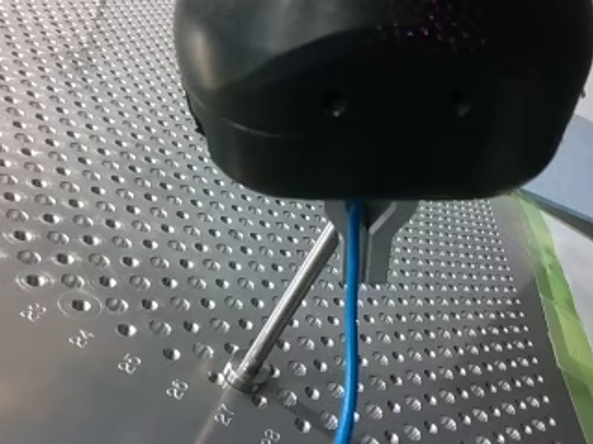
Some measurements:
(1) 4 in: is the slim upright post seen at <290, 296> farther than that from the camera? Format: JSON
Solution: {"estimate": true}
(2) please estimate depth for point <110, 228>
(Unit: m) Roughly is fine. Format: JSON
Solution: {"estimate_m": 0.28}
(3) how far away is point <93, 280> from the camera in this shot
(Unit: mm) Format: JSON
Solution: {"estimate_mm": 241}
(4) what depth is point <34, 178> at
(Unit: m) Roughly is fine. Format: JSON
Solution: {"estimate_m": 0.28}
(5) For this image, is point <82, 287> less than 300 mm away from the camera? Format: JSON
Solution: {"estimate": true}
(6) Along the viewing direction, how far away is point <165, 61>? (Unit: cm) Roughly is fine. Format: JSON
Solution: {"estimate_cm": 52}
